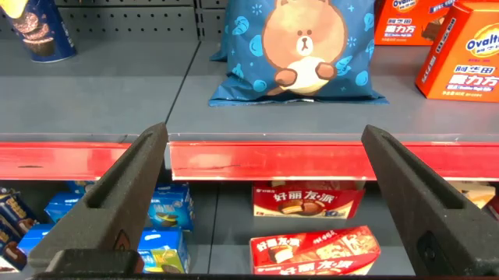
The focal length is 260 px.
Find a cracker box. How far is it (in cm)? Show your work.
Position in the image: (340, 252)
Opposite edges: (251, 250), (380, 250)
Span in the image = 380 - 251 = 129 px
Actual span: about 24.3 cm
Depth = focal length * actual span / span in the image = 260 * 24.3 / 129 = 49.0 cm
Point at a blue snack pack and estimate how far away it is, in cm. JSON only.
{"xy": [33, 15], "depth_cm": 36.6}
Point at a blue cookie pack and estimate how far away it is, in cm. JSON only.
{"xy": [299, 42], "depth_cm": 26.0}
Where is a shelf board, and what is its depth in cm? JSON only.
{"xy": [239, 226], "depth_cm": 62.5}
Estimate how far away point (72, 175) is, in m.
0.272
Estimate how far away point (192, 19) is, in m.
0.481
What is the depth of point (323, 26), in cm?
25.6
